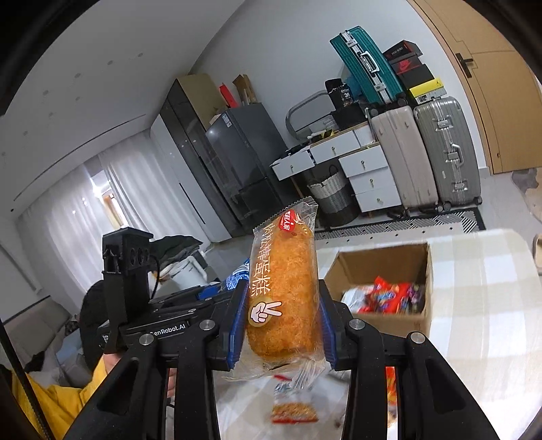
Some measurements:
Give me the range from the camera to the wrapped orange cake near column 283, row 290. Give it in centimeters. approximately 10.2 centimeters
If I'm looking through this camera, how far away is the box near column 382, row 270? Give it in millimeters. approximately 413 millimeters
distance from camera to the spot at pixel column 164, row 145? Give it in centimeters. approximately 289.9 centimeters
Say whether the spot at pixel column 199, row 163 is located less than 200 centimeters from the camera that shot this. no
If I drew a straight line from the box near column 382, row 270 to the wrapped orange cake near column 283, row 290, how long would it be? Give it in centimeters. approximately 38.6 centimeters
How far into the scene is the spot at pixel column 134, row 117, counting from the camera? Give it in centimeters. approximately 225.3 centimeters
